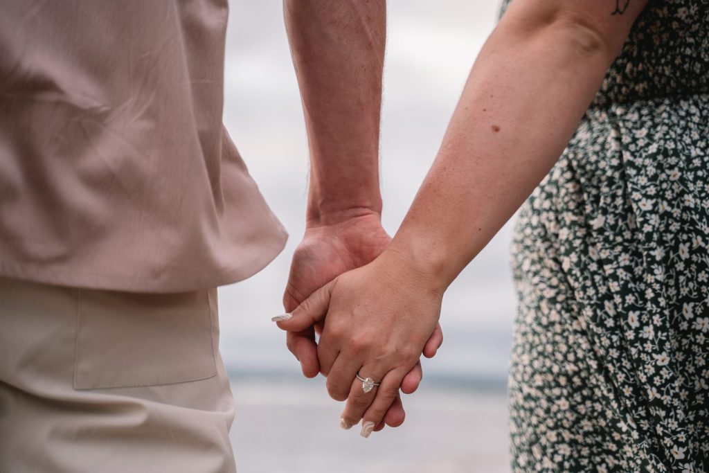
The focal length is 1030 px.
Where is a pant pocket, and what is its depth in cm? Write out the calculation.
Location: (143, 338)
Opposite edges: (77, 345), (211, 332)
Apparent size = sqrt((211 - 77)**2 + (345 - 332)**2) = 135 px
Actual size ~ 11.5 cm
Distance from the camera = focal length * actual size / apparent size = 1030 * 11.5 / 135 = 87.7 cm
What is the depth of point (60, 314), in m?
0.84
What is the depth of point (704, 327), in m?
1.03
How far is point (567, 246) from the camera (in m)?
1.11
